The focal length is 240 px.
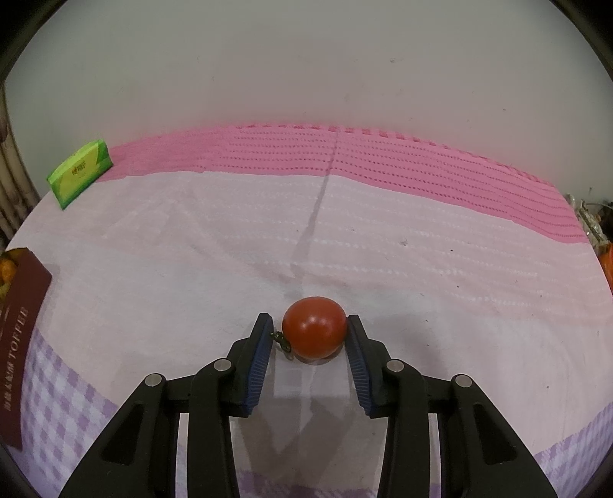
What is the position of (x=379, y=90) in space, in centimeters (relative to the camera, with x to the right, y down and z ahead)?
(10.3, -24.2, 26.3)

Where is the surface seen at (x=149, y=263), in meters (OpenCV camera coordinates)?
(-0.128, 0.003, 0.161)

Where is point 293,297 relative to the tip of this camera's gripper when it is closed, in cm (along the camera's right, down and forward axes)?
(-1.0, -1.3, 1.5)

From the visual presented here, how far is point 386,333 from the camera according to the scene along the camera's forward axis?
0.127m

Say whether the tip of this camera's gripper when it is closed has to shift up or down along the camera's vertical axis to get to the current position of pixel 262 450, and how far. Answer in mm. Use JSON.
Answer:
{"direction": "down", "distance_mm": 58}

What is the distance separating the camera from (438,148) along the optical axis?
285mm

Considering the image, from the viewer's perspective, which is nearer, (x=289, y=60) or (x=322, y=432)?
(x=322, y=432)

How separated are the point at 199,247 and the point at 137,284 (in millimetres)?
60

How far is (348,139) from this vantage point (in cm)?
28.8

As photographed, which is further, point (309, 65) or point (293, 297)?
point (309, 65)

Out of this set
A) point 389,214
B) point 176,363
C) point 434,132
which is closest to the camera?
point 176,363

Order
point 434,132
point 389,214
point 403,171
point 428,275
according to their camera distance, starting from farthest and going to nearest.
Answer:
point 434,132 > point 403,171 > point 389,214 > point 428,275

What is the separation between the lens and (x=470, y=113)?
0.246 meters

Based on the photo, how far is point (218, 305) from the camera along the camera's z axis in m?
0.141

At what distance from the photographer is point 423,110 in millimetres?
268

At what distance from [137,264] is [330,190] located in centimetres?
18.4

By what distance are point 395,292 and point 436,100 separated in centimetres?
30.7

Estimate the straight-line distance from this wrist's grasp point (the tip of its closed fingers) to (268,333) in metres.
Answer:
0.030

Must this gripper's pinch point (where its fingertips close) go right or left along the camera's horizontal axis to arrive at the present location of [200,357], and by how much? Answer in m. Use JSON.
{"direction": "left", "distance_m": 0.063}

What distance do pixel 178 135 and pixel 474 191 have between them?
0.476 meters

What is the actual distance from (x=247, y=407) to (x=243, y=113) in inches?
15.41

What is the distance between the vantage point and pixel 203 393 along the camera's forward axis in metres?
0.060

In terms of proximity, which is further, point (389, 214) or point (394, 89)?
point (394, 89)

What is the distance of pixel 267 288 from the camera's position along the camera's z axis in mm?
148

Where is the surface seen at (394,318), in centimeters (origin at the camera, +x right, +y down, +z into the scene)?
(5.2, 3.6, 13.3)

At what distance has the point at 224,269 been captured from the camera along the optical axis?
0.158 meters

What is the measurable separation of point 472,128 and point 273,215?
343 mm
